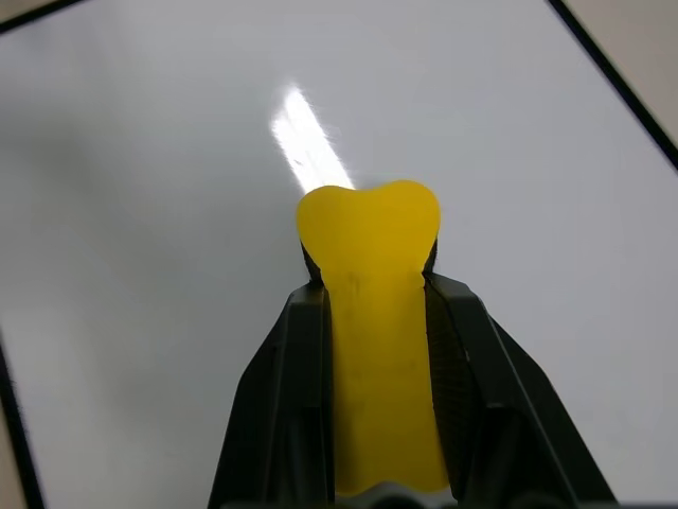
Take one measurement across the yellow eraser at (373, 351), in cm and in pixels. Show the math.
Real size: about 6.1 cm
Endpoints: (367, 190), (378, 483)
Size in pixels = sqrt((378 - 367)^2 + (483 - 190)^2) = 293 px
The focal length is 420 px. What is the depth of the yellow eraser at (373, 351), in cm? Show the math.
Depth = focal length * real size / size in pixels = 420 * 6.1 / 293 = 8.7 cm
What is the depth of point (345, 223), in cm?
9.5
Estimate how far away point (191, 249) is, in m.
0.12
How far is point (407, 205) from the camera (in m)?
0.10
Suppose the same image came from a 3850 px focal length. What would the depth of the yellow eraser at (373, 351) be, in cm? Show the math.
Depth = focal length * real size / size in pixels = 3850 * 6.1 / 293 = 80.2 cm
